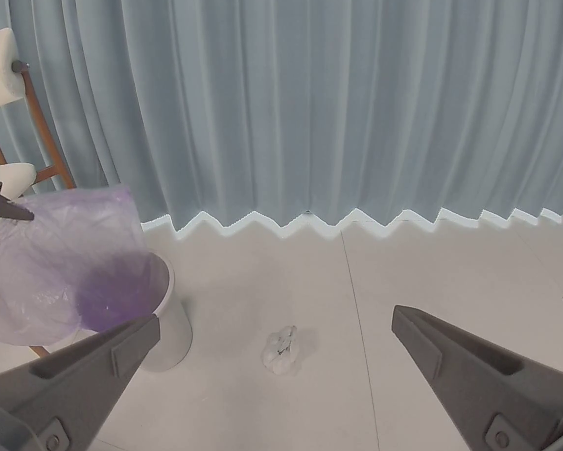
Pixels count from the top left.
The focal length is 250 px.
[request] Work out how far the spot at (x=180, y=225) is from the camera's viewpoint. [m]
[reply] 0.924
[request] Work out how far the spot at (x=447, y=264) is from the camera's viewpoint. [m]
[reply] 0.773
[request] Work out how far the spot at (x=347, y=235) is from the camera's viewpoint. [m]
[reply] 0.921
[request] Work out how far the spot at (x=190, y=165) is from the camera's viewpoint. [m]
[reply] 0.868
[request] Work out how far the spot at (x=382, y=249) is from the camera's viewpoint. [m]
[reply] 0.852
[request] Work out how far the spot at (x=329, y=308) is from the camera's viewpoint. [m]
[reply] 0.695
